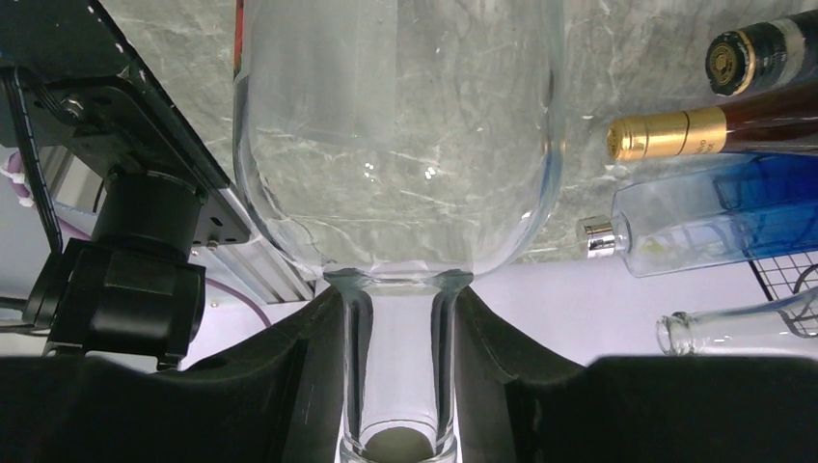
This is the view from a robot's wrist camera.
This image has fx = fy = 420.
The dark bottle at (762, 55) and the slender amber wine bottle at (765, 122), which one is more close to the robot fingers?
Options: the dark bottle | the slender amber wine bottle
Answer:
the dark bottle
